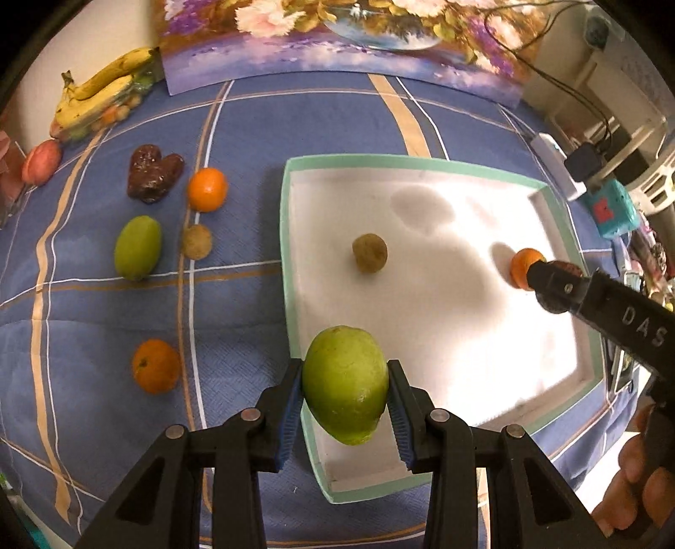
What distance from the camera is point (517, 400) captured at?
0.553 feet

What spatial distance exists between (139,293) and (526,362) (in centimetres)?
32.6

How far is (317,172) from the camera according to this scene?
0.603 ft

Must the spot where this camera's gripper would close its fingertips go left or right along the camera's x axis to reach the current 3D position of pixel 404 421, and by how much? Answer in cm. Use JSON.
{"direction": "right", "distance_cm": 2.2}

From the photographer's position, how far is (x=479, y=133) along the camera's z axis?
0.25 metres

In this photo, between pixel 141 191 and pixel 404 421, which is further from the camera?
pixel 141 191

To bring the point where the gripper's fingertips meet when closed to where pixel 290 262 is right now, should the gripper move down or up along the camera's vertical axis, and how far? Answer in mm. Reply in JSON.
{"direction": "up", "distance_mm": 56}

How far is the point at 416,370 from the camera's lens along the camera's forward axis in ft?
0.55

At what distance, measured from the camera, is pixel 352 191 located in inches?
7.83

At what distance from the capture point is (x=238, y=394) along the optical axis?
0.15 m

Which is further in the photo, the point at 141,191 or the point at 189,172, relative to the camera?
the point at 189,172

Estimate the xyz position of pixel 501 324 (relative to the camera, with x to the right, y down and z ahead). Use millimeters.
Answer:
(133, 23, 184)

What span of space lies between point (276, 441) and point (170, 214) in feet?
0.66

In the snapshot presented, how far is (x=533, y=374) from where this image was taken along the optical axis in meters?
0.18

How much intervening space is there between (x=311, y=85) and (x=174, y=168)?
0.20 m

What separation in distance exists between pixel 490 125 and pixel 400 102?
5.76 inches

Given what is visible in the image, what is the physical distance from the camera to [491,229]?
8.24 inches

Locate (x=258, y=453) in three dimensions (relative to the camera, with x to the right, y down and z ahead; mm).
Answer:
(-25, 47, 64)

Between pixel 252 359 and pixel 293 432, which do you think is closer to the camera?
pixel 293 432

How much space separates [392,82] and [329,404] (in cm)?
38.8

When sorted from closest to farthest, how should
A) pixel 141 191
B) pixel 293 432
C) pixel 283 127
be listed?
pixel 293 432, pixel 141 191, pixel 283 127

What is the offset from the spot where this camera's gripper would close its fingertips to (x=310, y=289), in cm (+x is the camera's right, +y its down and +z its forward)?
(-2.1, -3.9, 4.3)

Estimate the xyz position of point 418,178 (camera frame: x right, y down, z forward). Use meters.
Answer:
(0.068, -0.104, 0.205)

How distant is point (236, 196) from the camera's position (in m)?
0.19

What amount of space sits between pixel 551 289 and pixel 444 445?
11.0 centimetres

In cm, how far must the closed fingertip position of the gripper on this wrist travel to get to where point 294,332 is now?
3.3

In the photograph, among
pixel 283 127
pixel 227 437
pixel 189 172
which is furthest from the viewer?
pixel 283 127
